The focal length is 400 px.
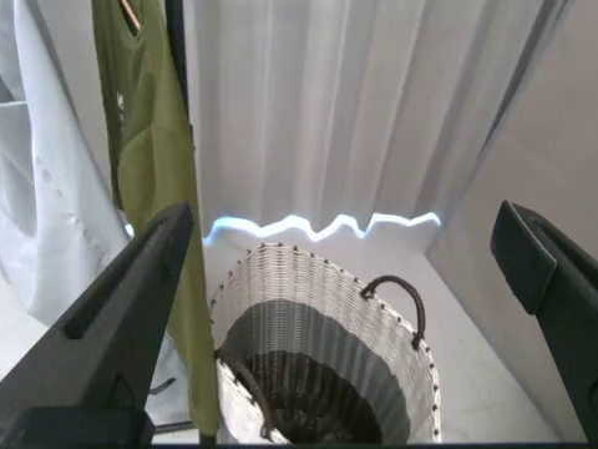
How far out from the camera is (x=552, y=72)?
1.083 m

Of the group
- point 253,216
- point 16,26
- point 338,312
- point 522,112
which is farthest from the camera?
point 253,216

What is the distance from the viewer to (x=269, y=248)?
85.2 cm

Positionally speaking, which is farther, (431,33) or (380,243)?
(380,243)

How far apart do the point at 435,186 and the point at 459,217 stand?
0.252 meters

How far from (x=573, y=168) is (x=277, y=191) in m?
0.917

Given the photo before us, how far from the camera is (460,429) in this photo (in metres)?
1.043

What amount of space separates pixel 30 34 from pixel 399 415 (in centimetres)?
79.4

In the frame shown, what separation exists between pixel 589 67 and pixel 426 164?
63.1 centimetres

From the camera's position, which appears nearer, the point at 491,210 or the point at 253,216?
the point at 491,210

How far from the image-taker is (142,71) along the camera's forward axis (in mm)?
358

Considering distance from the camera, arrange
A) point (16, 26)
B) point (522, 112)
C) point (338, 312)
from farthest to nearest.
1. point (522, 112)
2. point (338, 312)
3. point (16, 26)

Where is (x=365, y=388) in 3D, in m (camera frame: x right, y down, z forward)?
(0.149, 0.364, 0.889)

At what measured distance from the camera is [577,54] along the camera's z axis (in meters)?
1.014

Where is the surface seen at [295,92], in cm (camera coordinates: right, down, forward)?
(-0.9, -41.0, 125.6)

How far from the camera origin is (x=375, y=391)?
0.861 meters

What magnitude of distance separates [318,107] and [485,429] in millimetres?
1045

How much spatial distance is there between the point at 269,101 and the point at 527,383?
1131 millimetres

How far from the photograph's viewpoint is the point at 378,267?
1487 mm

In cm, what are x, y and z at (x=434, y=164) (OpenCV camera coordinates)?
(52.8, -23.7, 155.2)

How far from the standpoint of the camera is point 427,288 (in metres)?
1.440

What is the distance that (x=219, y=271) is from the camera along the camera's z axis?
4.511ft
